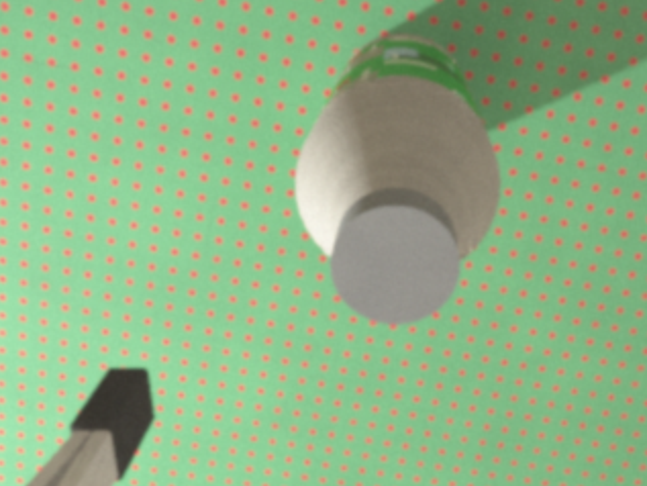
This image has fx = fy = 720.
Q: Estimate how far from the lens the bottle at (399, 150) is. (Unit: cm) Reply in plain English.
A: The distance between the camera and the bottle at (399, 150) comes out to 18.8 centimeters.
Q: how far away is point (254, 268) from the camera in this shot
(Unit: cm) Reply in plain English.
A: Seen from the camera, point (254, 268) lies at a depth of 38.0 centimeters.
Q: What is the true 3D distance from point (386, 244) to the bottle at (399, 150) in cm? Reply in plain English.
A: As the crow flies, point (386, 244) to the bottle at (399, 150) is 3.5 centimeters.
